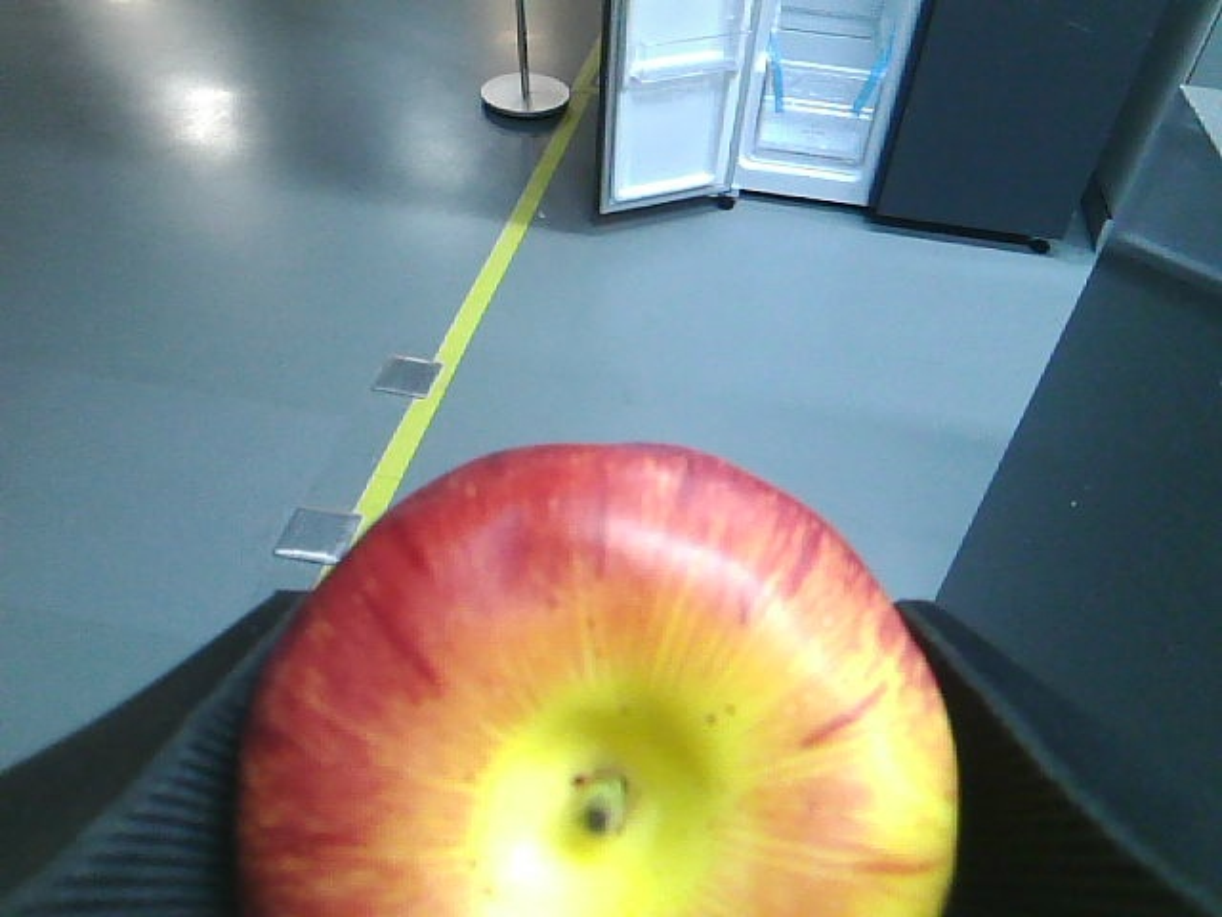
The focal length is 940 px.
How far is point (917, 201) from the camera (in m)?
2.409
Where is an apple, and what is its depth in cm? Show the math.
Position in the image: (596, 690)
Edges: (260, 681), (934, 681)
Apparent span = 934 - 260 = 674 px
Real span ≈ 6.6 cm
Distance = focal length · real span / apparent span = 940 · 6.6 / 674 = 9.2 cm
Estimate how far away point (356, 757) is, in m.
0.085
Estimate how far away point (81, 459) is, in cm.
174.9
